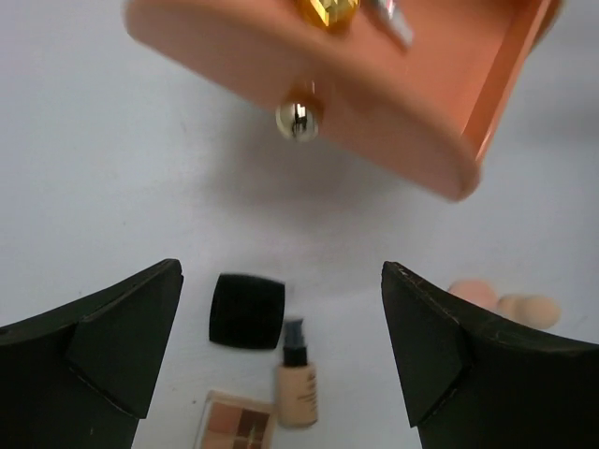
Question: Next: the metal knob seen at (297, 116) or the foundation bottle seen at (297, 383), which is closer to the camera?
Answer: metal knob

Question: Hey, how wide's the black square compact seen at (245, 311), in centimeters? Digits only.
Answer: 6.6

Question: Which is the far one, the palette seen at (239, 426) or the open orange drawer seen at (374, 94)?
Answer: palette

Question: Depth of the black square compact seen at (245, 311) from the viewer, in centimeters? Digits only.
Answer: 33.6

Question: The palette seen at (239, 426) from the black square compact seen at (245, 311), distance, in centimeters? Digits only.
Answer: 10.6

